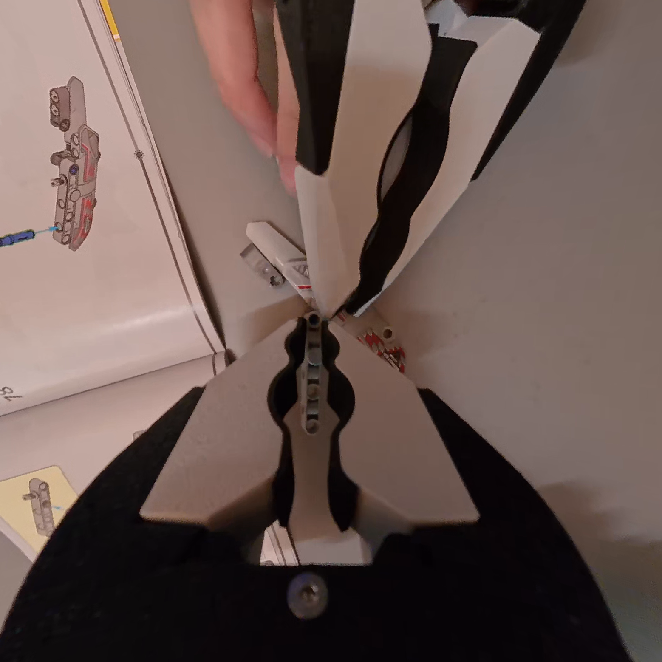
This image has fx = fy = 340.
The range from the camera to the open instruction booklet at pixel (57, 217) is 14.7 cm.
In the depth comparison of the surface at (240, 229) and the surface at (519, 331), the closer one is the surface at (240, 229).
The estimated depth of the white panel at pixel (274, 244) from the camera is 16.4 cm.
From where the picture was taken, the surface at (182, 168) is about 15.8 cm away.
The depth of the surface at (634, 76) is 18.4 cm.
Depth comparison of the surface at (491, 60) and the surface at (3, 634): the farther is the surface at (491, 60).
Along the camera's viewing axis, the surface at (548, 355) is 19.5 cm out.
